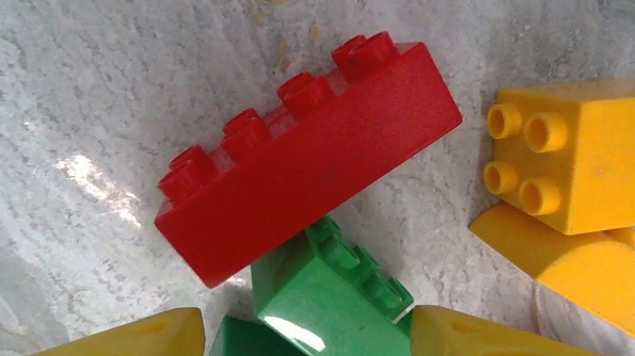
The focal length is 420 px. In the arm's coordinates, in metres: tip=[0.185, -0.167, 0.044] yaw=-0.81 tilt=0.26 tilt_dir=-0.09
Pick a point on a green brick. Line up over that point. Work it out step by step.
Green brick: at (321, 293)
Going straight down, the gripper lands at: (304, 326)
Offset right in the image ~ 0.003 m
Offset up in the image ~ 0.008 m
Image right, in the arm's axes = (cos(yaw), sin(yaw)) = (cos(-0.81), sin(-0.81)) = (0.689, -0.724)
Image up, in the arm's axes = (-sin(yaw), cos(yaw)) = (0.724, 0.689)
Move = offset right * image right + offset up * image up = 0.003 * (0.689, -0.724) + 0.008 * (0.724, 0.689) = (0.008, 0.003) m
Goal = tip + move = (0.185, -0.167) + (0.008, 0.003) = (0.193, -0.164) m
Distance to move = sqrt(0.008**2 + 0.003**2) = 0.009 m
Lined up to begin with (within 0.02 m)? 0.009 < 0.02, so yes
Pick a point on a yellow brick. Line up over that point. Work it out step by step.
Yellow brick: at (564, 165)
Going straight down, the gripper lands at: (304, 326)
Offset right in the image ~ 0.061 m
Offset up in the image ~ 0.033 m
Image right, in the arm's axes = (cos(yaw), sin(yaw)) = (cos(-0.81), sin(-0.81)) = (0.689, -0.724)
Image up, in the arm's axes = (-sin(yaw), cos(yaw)) = (0.724, 0.689)
Move = offset right * image right + offset up * image up = 0.061 * (0.689, -0.724) + 0.033 * (0.724, 0.689) = (0.066, -0.021) m
Goal = tip + move = (0.185, -0.167) + (0.066, -0.021) = (0.251, -0.188) m
Distance to move = sqrt(0.066**2 + (-0.021)**2) = 0.069 m
Lined up to begin with (within 0.02 m)? 0.069 >= 0.02, so no
